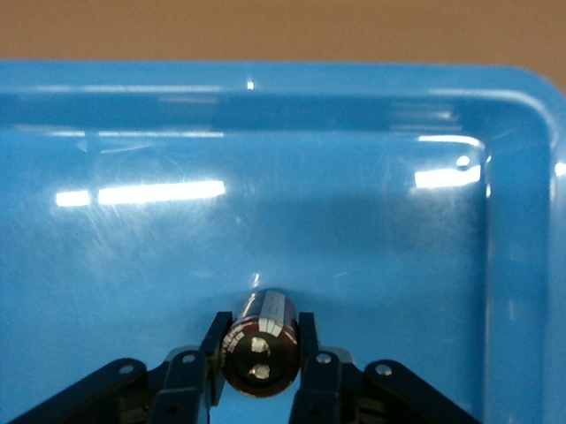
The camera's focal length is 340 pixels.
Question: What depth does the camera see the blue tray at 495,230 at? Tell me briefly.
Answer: Close to 17.7cm.

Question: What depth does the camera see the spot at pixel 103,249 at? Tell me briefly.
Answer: Close to 17.7cm.

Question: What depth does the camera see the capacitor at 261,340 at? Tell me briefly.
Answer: Close to 12.6cm.

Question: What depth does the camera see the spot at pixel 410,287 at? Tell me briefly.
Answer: Close to 18.1cm.

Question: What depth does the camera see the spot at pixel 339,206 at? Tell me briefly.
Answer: Close to 17.9cm.

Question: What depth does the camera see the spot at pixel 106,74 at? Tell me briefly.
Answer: Close to 14.7cm.

